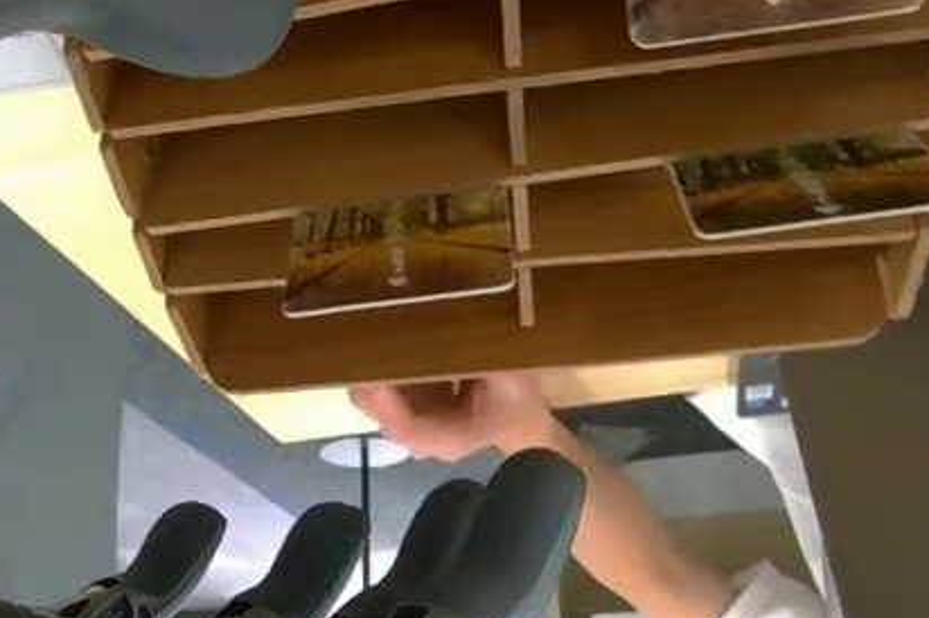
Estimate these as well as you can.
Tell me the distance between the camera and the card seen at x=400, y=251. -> 22.1cm
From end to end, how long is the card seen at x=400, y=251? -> 5.0cm
